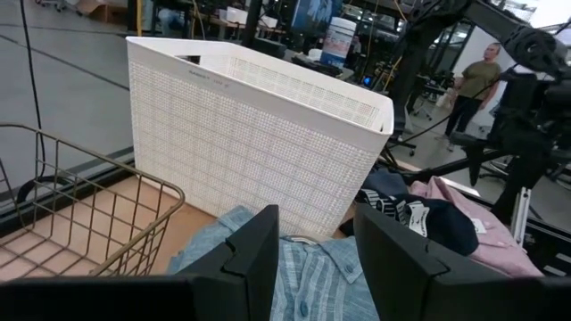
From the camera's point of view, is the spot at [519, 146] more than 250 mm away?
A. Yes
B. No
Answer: A. Yes
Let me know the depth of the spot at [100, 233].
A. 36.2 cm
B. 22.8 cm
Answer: A. 36.2 cm
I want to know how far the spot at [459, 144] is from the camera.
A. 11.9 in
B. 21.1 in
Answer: B. 21.1 in
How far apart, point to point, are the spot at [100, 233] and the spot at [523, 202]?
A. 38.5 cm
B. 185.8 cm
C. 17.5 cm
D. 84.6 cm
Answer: D. 84.6 cm
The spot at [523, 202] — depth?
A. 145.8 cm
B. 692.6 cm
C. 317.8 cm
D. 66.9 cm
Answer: D. 66.9 cm
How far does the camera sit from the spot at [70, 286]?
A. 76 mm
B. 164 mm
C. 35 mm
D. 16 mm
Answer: C. 35 mm
